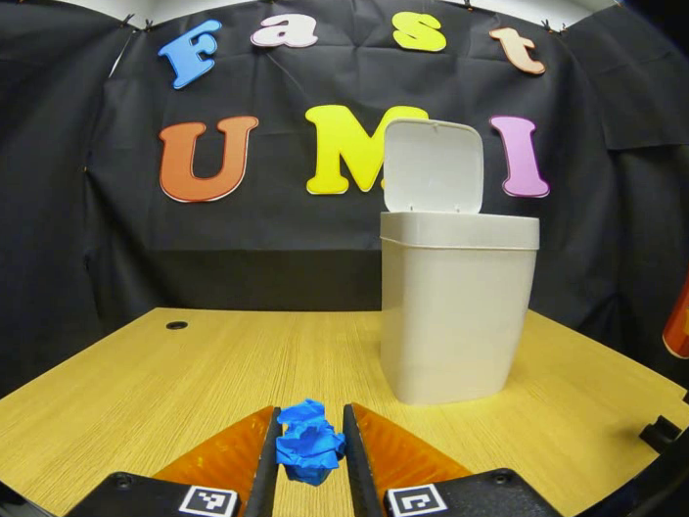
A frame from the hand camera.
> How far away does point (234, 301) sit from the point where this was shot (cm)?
roughly 74.4 cm
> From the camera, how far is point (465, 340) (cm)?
roughly 33.9 cm
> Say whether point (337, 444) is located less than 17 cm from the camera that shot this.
yes
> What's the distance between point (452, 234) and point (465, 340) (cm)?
roughly 14.1 cm
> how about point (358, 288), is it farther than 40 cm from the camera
yes
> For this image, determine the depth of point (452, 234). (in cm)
roughly 31.9 cm
